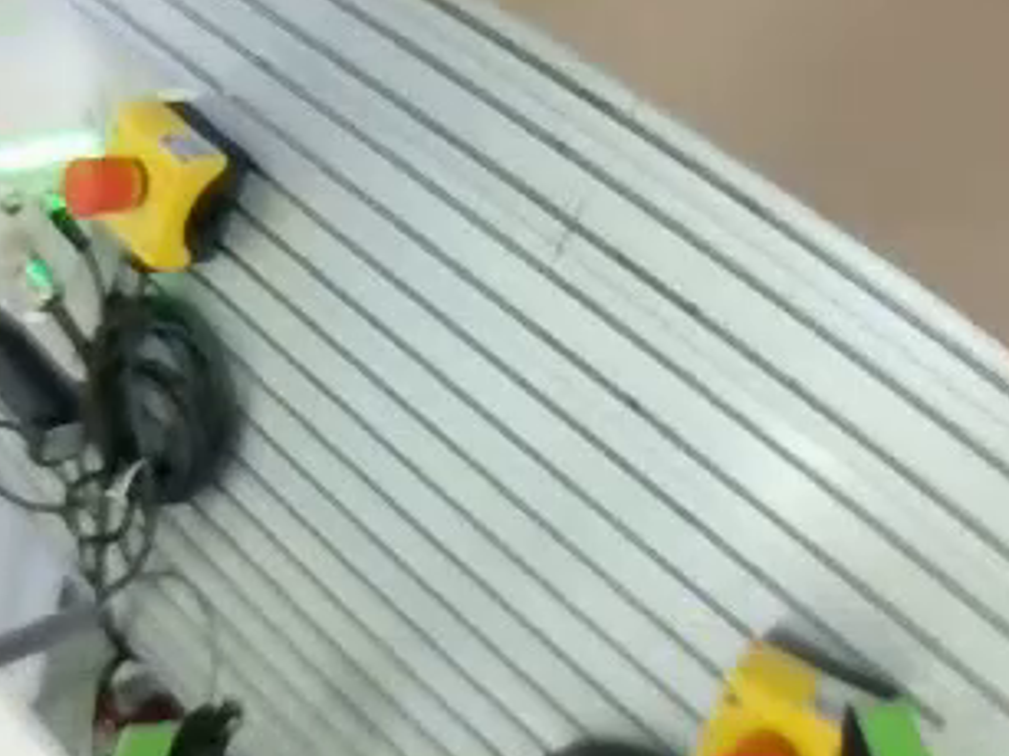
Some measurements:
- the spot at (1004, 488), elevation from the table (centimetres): 0.0
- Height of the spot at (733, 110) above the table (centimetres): 13.7
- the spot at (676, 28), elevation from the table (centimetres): 13.7
